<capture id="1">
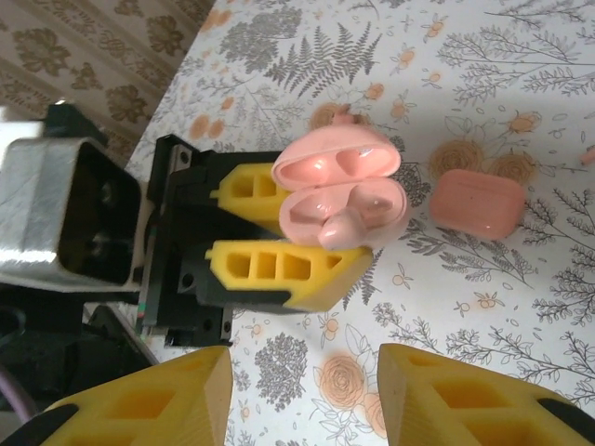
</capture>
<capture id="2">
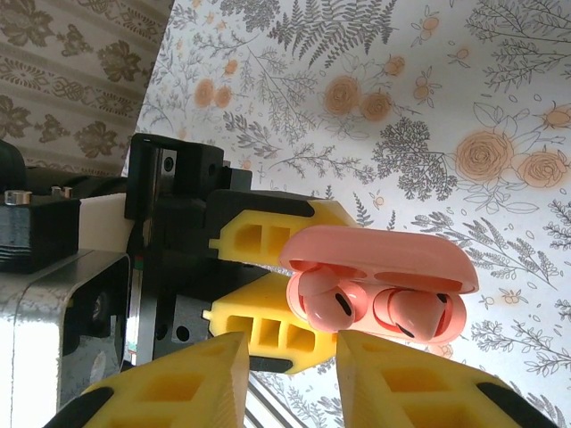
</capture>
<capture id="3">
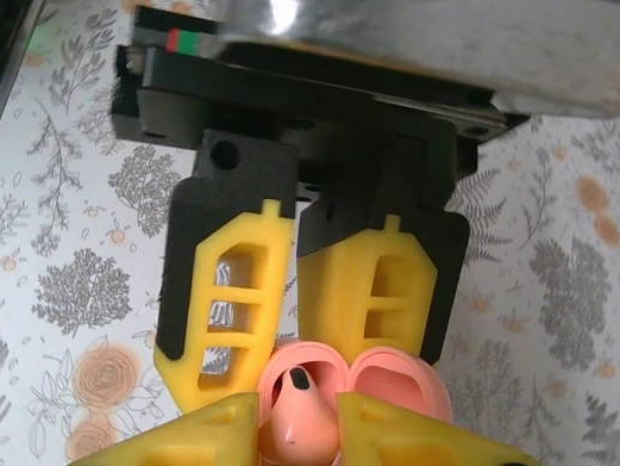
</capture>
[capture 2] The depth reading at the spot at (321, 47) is 37.1 cm.
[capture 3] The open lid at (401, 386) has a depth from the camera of 10.7 cm.
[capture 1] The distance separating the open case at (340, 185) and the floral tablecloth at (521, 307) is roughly 17.5 cm.
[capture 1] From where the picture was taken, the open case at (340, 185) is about 13.6 cm away.
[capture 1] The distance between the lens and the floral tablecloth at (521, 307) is 23.3 cm.
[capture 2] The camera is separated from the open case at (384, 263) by 9.8 cm.
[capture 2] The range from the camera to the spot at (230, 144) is 44.4 cm.
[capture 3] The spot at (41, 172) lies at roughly 33.2 cm from the camera.
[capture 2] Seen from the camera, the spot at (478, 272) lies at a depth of 27.3 cm.
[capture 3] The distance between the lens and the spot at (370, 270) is 11.5 cm.
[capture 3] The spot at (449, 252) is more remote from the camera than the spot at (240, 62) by 3.0 cm.
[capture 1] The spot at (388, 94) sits 34.7 cm from the camera.
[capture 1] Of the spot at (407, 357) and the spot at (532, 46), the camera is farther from the spot at (532, 46).
